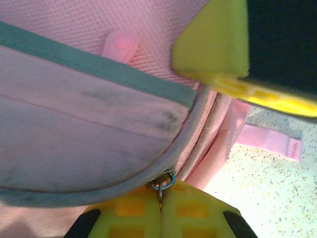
Q1. Who is nearer to the camera, the spot at (252, 192) or the spot at (229, 13)?
A1. The spot at (229, 13)

Q2. What's the depth to the spot at (287, 106)?
A2. 0.07 m

Q3. How far away does the spot at (239, 7) sit from the point where this was shot?
A3. 0.06 m

Q4. Tell me the distance from the camera to the spot at (227, 185).
A4. 0.22 m

Q5. What is the true 3D distance from the spot at (241, 145) to the spot at (239, 7)?
A5. 0.19 m

Q6. So how far away from us is the spot at (250, 153) in this picture?
A6. 0.23 m

